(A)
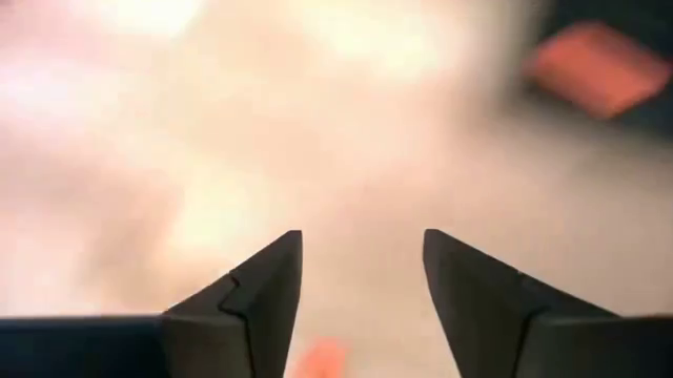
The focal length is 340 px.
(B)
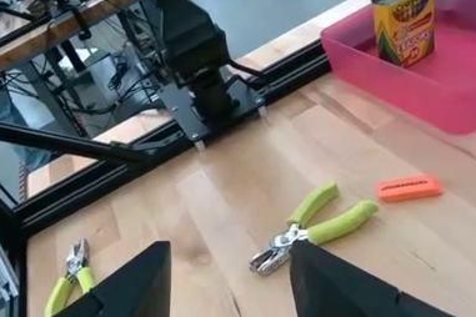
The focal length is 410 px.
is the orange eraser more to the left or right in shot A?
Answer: right
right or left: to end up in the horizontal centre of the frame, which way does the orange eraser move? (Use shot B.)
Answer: left
